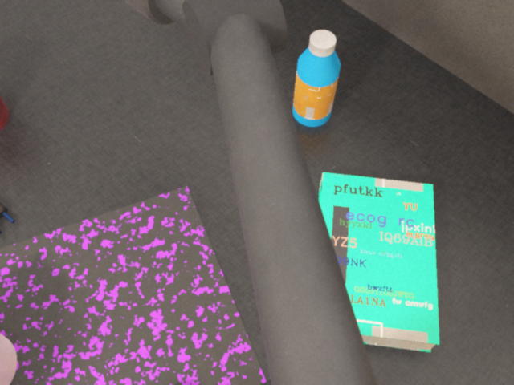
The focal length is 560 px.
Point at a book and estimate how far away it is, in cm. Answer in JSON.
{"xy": [385, 257], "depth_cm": 60.9}
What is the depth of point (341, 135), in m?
0.731
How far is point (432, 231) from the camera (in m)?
0.626
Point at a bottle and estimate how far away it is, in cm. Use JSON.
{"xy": [316, 80], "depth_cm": 66.0}
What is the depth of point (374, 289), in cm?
59.0
